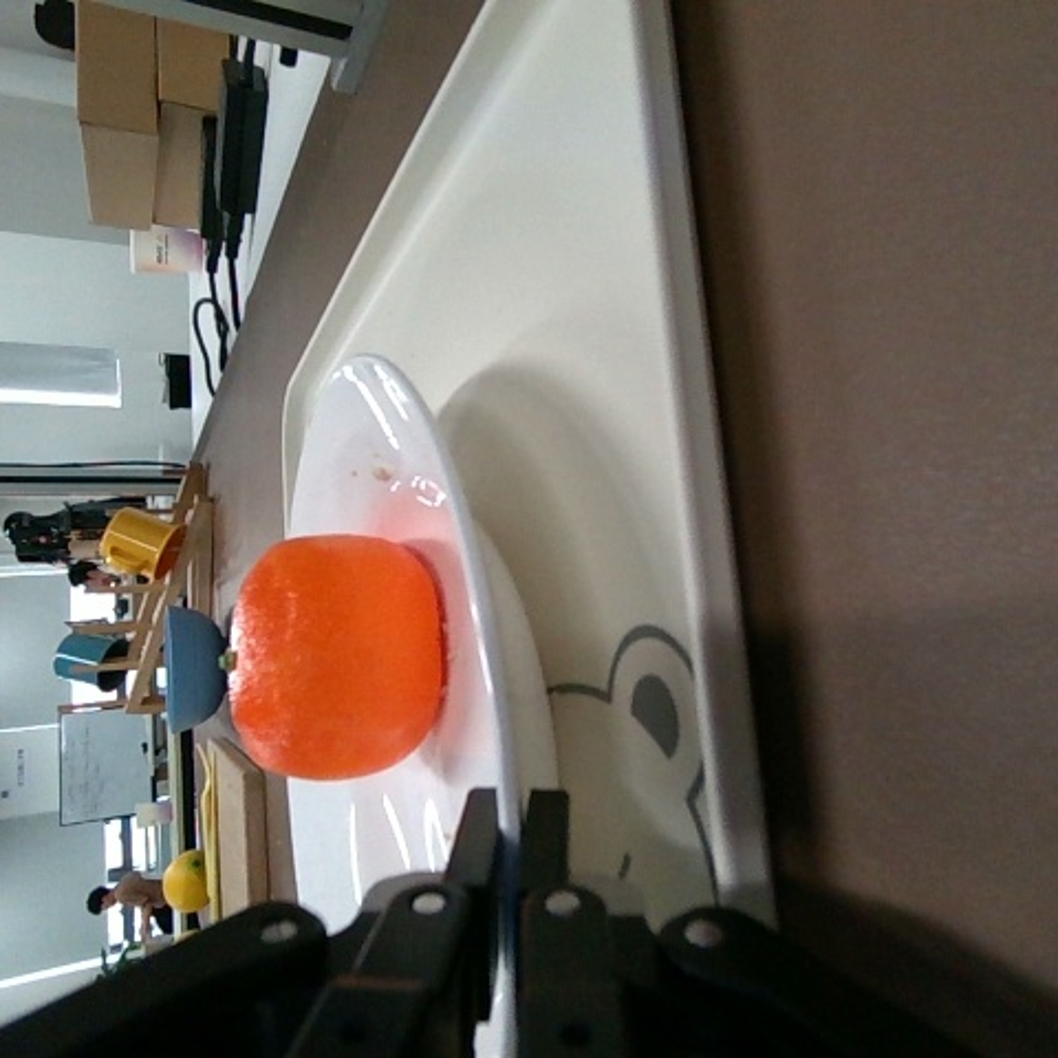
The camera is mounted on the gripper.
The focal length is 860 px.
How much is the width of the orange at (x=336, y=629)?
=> 54 mm
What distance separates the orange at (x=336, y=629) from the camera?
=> 216 mm
